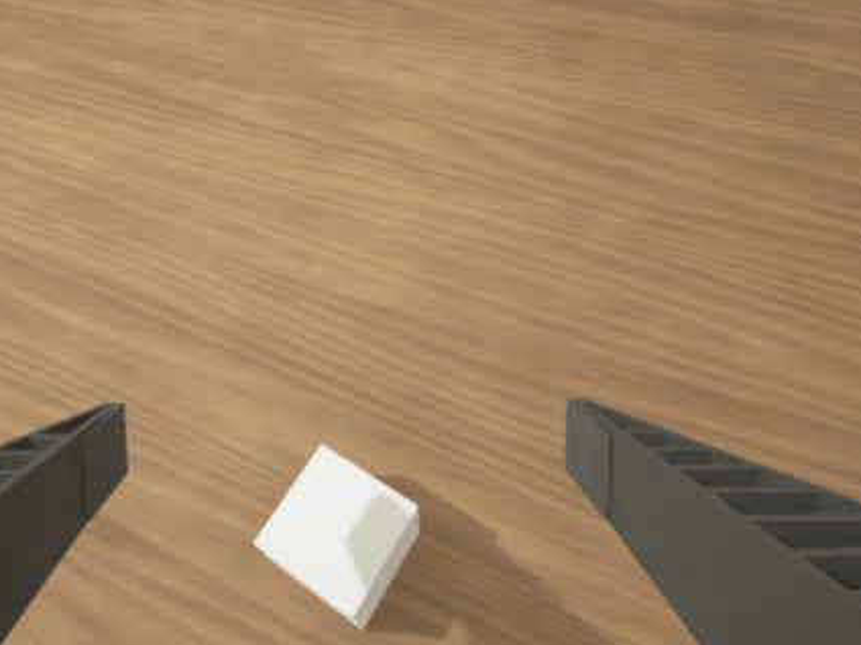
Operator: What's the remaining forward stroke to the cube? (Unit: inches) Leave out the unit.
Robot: 1.6
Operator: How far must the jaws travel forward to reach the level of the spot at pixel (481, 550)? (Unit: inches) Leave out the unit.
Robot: 2.6
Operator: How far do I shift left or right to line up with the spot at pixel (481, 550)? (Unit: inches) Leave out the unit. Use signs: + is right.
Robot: 1.8
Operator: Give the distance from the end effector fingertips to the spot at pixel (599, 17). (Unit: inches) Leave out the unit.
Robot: 12.1
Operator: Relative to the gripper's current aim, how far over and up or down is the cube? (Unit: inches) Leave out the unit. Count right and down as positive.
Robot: (0.0, 1.8)
